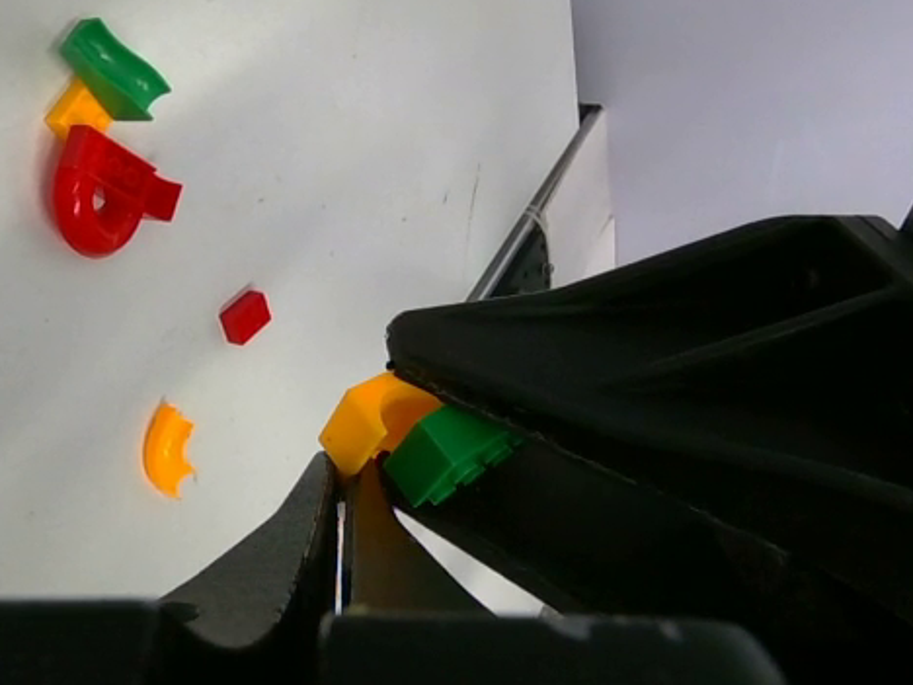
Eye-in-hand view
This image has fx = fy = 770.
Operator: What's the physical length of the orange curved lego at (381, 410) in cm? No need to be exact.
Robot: about 2 cm
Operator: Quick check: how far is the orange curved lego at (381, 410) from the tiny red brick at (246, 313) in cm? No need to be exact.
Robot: about 25 cm
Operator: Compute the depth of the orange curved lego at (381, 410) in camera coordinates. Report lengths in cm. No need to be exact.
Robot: about 12 cm
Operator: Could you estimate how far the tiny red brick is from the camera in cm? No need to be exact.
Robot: about 36 cm
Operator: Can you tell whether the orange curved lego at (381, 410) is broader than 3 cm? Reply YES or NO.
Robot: NO
